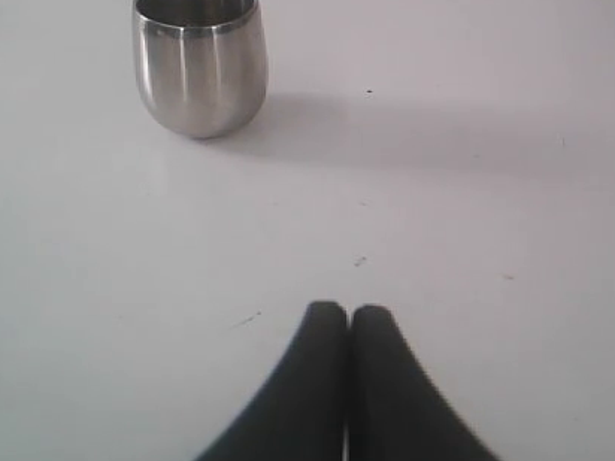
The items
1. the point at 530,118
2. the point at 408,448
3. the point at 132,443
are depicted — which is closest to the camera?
the point at 408,448

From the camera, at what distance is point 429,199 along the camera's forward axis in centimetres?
39.7

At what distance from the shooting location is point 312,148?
16.99 inches

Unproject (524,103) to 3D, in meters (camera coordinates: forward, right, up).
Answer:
(0.468, 0.142, 0.082)

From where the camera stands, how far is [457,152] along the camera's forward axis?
428 millimetres

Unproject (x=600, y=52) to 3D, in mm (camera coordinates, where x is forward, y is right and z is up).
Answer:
(520, 214, 129)

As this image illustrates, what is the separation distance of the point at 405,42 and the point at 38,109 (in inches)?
10.05

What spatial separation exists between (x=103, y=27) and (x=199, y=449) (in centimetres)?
36.4

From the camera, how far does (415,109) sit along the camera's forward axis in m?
0.463

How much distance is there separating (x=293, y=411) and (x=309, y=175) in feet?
1.084

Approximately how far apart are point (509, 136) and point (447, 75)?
0.078 m

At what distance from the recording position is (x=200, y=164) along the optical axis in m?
0.420

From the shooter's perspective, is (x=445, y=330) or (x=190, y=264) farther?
(x=190, y=264)

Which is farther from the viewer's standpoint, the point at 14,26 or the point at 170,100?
the point at 14,26

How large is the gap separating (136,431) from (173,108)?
0.187 metres

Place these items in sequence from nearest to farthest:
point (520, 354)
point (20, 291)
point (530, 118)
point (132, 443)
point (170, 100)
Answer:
point (132, 443) → point (520, 354) → point (20, 291) → point (170, 100) → point (530, 118)

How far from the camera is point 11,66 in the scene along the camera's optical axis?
50.2 centimetres

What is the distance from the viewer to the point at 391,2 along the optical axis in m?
0.582

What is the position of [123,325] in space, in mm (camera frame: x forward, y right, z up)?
(333, -80, -41)

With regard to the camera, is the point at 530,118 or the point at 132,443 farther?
the point at 530,118

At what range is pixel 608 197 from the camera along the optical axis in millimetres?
398

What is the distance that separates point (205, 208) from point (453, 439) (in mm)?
319

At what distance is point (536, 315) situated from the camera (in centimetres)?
33.5
